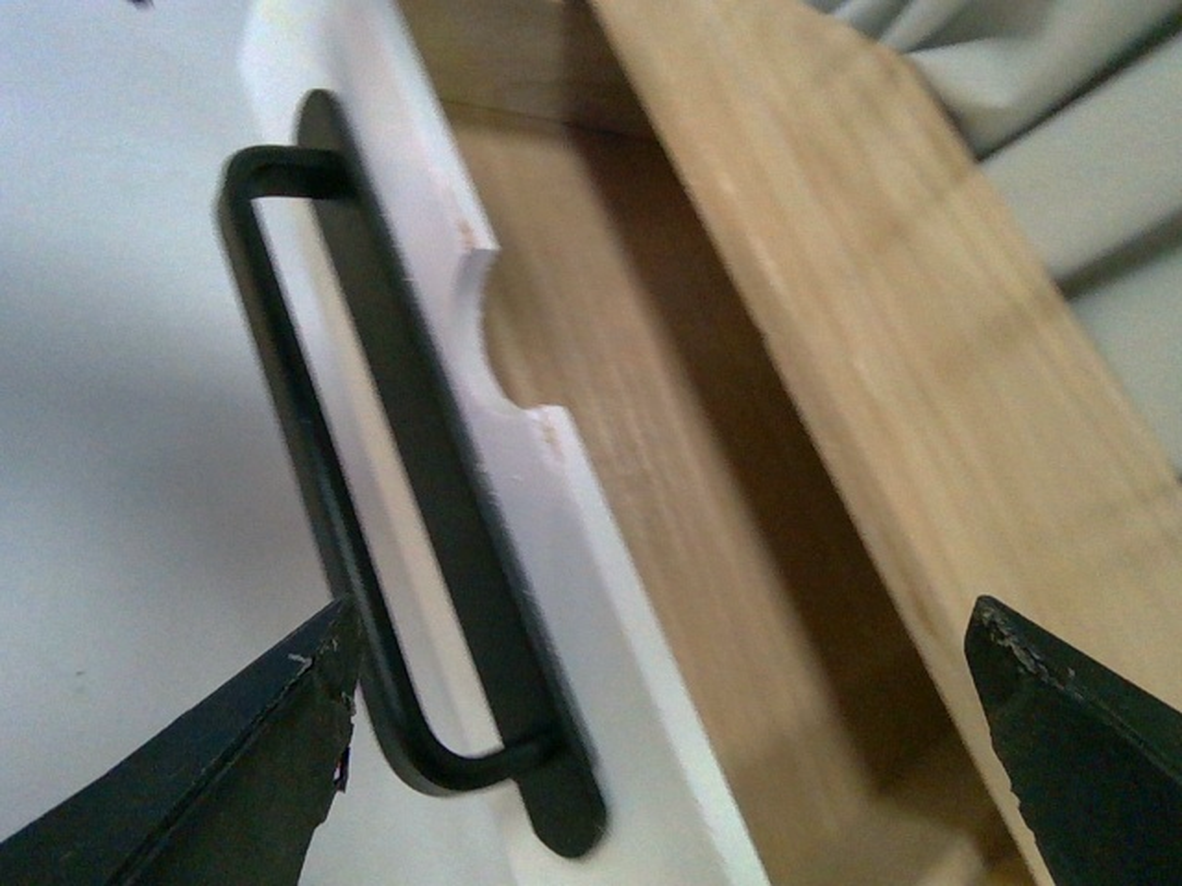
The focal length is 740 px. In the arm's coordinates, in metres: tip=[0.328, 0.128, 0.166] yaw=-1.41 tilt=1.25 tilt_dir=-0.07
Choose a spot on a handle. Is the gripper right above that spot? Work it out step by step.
Handle: pixel (543, 757)
Going straight down, the gripper lands at: (439, 731)
Gap right in the picture ~ 0.023 m
Gap up in the picture ~ -0.002 m
Picture right, in the arm's axes = (cos(yaw), sin(yaw)) = (cos(-1.41), sin(-1.41)) = (0.160, -0.987)
Picture up, in the arm's axes = (-sin(yaw), cos(yaw)) = (0.987, 0.160)
Move = gap right * picture right + gap up * picture up = 0.023 * (0.160, -0.987) + (-0.002) * (0.987, 0.160) = (0.002, -0.023) m
New position = tip + move = (0.328, 0.128) + (0.002, -0.023) = (0.330, 0.105) m
Distance to move = sqrt(0.002**2 + (-0.023)**2) = 0.023 m
Lined up (within 0.02 m)? 0.023 >= 0.02, so no
